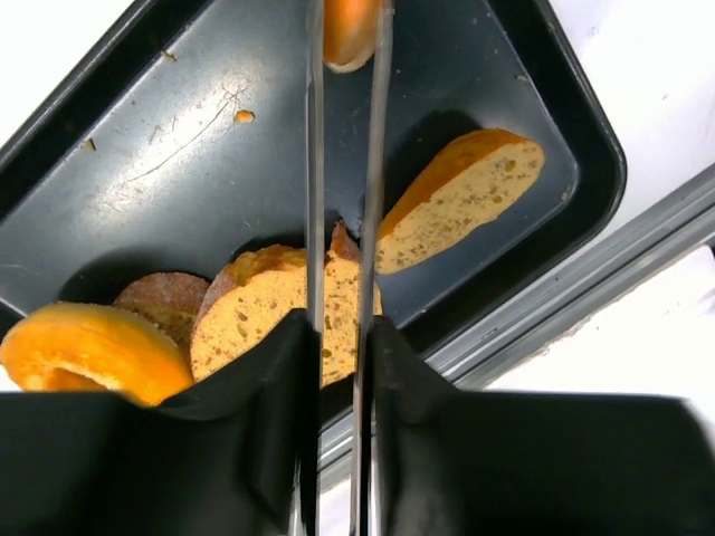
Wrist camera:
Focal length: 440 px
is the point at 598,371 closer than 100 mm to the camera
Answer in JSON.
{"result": false}
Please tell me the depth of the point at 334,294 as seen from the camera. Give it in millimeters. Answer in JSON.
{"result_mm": 245}
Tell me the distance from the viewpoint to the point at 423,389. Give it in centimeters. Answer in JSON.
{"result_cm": 8.2}
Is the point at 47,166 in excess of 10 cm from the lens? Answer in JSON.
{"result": true}
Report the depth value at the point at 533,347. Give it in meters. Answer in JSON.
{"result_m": 0.316}
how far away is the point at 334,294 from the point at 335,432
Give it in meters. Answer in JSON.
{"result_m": 0.144}
